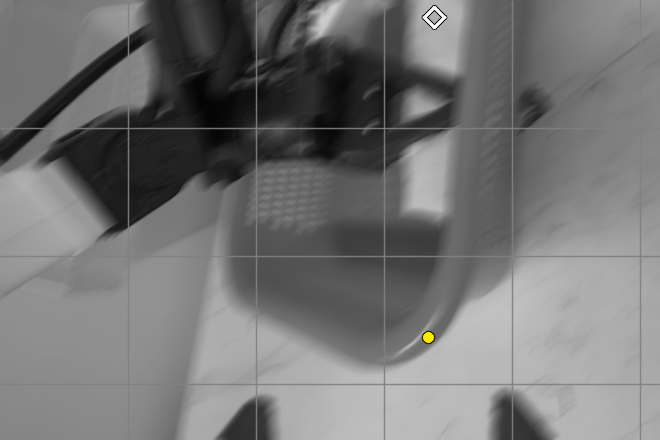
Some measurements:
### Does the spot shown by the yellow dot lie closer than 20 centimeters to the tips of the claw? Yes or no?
Yes.

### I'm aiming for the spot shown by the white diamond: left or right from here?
It's right for the spot shown by the white diamond.

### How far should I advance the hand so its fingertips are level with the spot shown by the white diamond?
21.0 centimeters or so.

